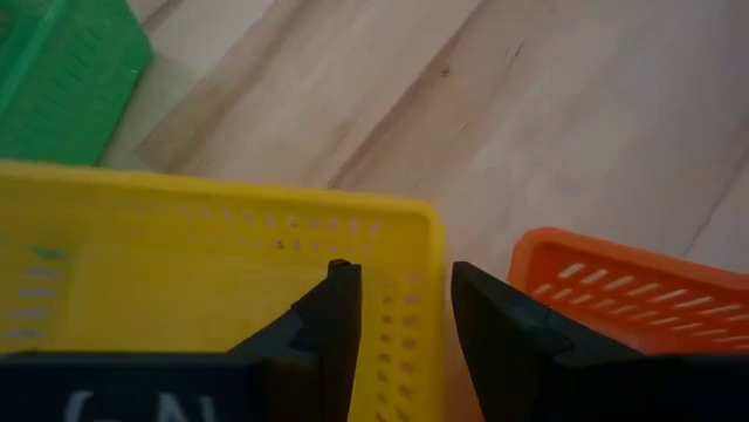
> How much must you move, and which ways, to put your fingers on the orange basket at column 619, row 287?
right 7.9 cm / down 1.7 cm / forward 2.5 cm
